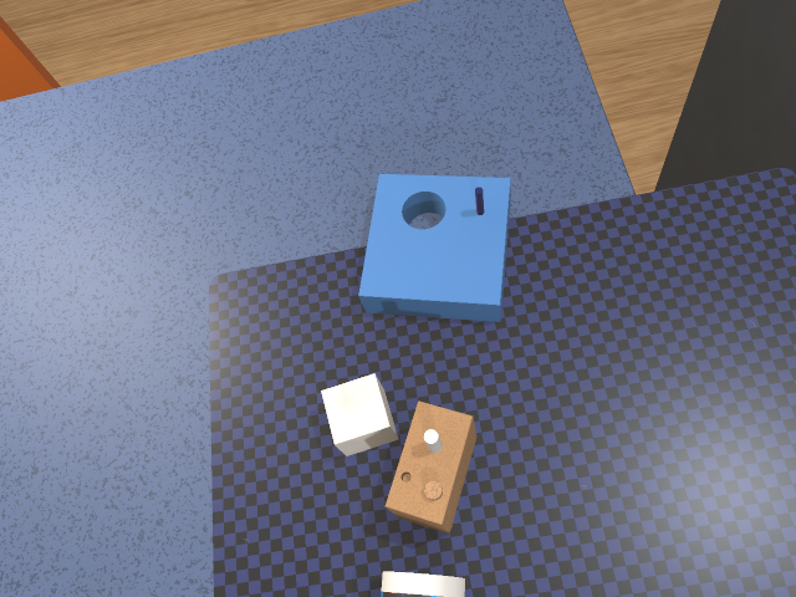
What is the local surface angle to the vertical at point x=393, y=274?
Around 90°.
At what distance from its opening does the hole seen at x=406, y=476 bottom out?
Around 1 cm.
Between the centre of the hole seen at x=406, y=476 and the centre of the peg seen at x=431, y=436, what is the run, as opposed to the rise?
Around 3 cm.
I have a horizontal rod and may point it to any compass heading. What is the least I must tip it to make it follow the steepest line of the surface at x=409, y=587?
Around 11°.
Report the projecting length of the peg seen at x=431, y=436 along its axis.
Around 3 cm.
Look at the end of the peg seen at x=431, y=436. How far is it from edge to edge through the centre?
Around 1 cm.
